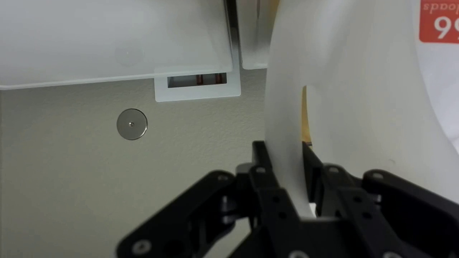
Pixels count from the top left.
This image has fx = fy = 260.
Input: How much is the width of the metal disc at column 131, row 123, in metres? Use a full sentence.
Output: The span of the metal disc at column 131, row 123 from edge to edge is 0.095 metres.
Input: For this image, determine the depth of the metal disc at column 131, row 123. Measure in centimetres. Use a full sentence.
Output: In camera coordinates, the metal disc at column 131, row 123 has a depth of 81.7 centimetres.
